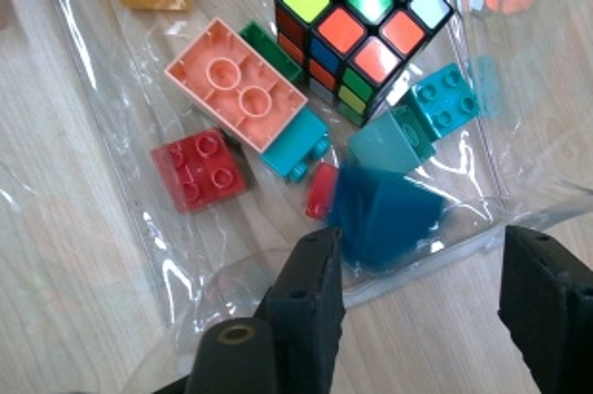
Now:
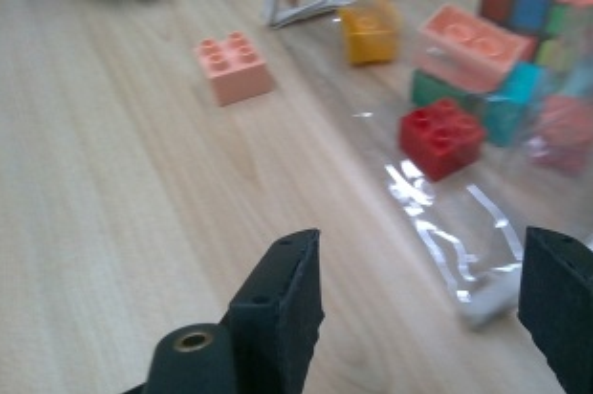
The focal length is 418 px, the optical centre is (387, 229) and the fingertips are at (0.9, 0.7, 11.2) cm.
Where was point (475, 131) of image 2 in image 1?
[229, 184]
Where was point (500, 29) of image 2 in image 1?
[277, 78]
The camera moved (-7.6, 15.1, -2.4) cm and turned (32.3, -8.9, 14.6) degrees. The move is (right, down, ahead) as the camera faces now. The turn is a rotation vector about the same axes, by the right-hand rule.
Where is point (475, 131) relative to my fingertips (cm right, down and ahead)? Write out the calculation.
Same point in image 1: (229, 184)
Lens distortion: small
Without the rotation = (229, 184) rotated by (-32.3, 8.9, -14.6) degrees = (311, 467)
Disparity in y = 467 - 131 = 336 px
Pixels from centre = 467 - 229 = 238 px
Depth = (focal length · move down - pixels from centre · move ahead) / disparity = (418 · 15.1 - 238 · (-2.4)) / 336 = (6311.8 - (-571.2)) / 336 = 6883 / 336 = 20.5 cm
Right of the camera = (x - centre x) · depth / focal length = (475 - 387) · 20.5 / 418 = 4.3 cm
Down from the camera = (y - centre y) · depth / focal length = (131 - 229) · 20.5 / 418 = -4.8 cm
From the fingertips = (right, down, depth) - fingertips = (4.3, -4.8, 20.5) - (0.9, 0.7, 11.2) = (3.4, -5.5, 9.3) cm
If I closed now, would that point be between the fingertips? no
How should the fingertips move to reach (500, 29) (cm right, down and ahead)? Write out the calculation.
Same point in image 1: (277, 78)
Lens distortion: small
Without the rotation = (277, 78) rotated by (-32.3, 8.9, -14.6) degrees = (344, 343)
Disparity in y = 343 - 29 = 314 px
Pixels from centre = 343 - 229 = 114 px
Depth = (focal length · move down - pixels from centre · move ahead) / disparity = (418 · 15.1 - 114 · (-2.4)) / 314 = (6311.8 - (-273.6)) / 314 = 6585.4 / 314 = 21.0 cm
Right of the camera = (x - centre x) · depth / focal length = (500 - 387) · 21.0 / 418 = 5.7 cm
Down from the camera = (y - centre y) · depth / focal length = (29 - 229) · 21.0 / 418 = -10.0 cm
From the fingertips = (right, down, depth) - fingertips = (5.7, -10.0, 21.0) - (0.9, 0.7, 11.2) = (4.8, -10.7, 9.8) cm
If I closed now, would that point be between the fingertips? no
